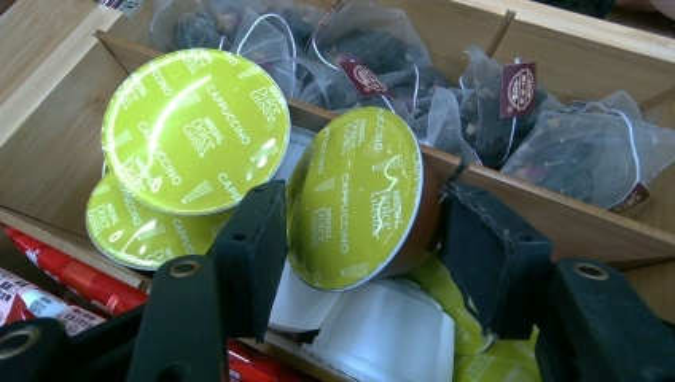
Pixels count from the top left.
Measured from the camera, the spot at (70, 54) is 12.6 centimeters away.
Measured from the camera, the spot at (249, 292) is 6.5 centimeters away.
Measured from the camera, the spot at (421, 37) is 15.1 centimeters away.
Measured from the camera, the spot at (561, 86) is 14.4 centimeters away.
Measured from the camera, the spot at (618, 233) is 10.4 centimeters away.
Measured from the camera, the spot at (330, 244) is 8.7 centimeters away.
